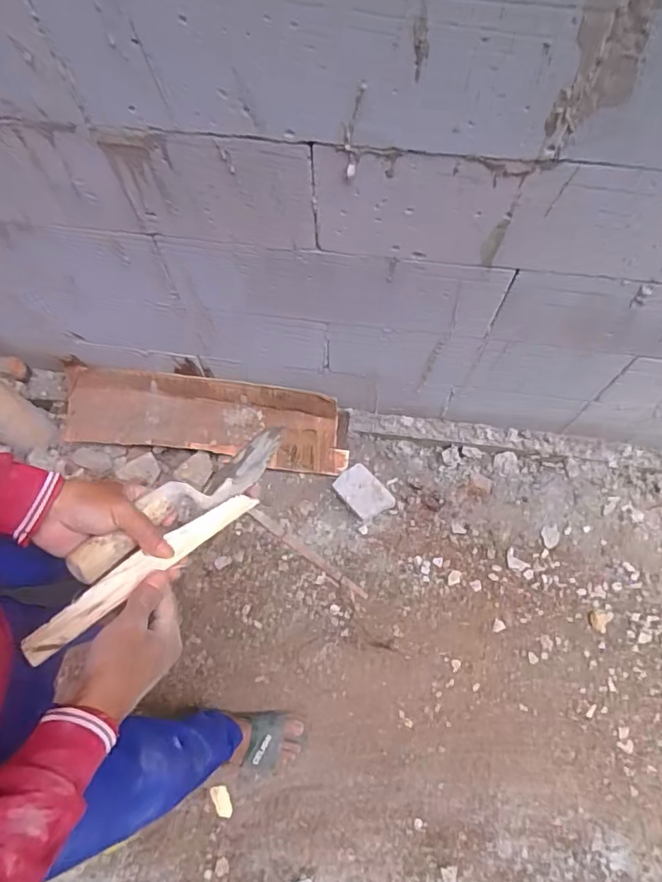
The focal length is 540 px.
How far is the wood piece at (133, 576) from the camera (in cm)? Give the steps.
Endpoints: (24, 657), (242, 495)
True span ≈ 26.0 cm
Span in the image = √((242 - 24)² + (657 - 495)²) = 272 px
Distance = focal length × true span / span in the image = 540 × 26.0 / 272 = 51.6 cm
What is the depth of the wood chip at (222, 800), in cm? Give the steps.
Endpoints: (216, 786), (226, 819)
True span ≈ 7.4 cm
Span in the image = √((226 - 216)² + (819 - 786)²) = 34 px
Distance = focal length × true span / span in the image = 540 × 7.4 / 34 = 117.5 cm
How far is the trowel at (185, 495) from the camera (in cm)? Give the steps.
Endpoints: (68, 569), (279, 442)
True span ≈ 26.2 cm
Span in the image = √((279 - 68)² + (569 - 442)²) = 246 px
Distance = focal length × true span / span in the image = 540 × 26.2 / 246 = 57.5 cm
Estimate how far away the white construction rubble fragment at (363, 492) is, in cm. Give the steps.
Endpoints: (343, 472), (381, 513)
True span ≈ 14.6 cm
Span in the image = √((381 - 343)² + (513 - 472)²) = 56 px
Distance = focal length × true span / span in the image = 540 × 14.6 / 56 = 140.8 cm
